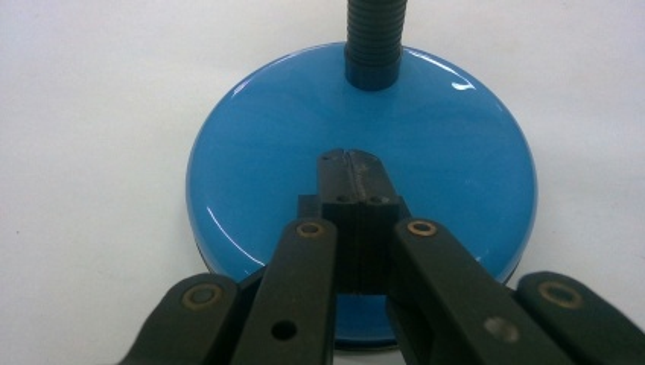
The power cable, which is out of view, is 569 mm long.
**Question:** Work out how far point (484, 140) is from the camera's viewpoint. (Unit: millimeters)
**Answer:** 130 mm

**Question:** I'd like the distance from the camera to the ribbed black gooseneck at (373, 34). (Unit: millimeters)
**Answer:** 130 mm

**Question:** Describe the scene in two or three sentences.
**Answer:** A glossy blue disc lies on a plain white surface, with a ribbed black stem rising from its far side. Dark gripper fingers reach in from the bottom of the view and come together over the disc. Bright reflections show along parts of the disc's rim.

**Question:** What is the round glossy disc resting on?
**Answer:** A plain white surface

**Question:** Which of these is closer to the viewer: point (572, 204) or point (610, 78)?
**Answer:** Point (572, 204)

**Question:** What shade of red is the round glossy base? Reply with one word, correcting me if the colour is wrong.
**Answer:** Blue

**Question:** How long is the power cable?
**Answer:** The power cable is 569 mm long.

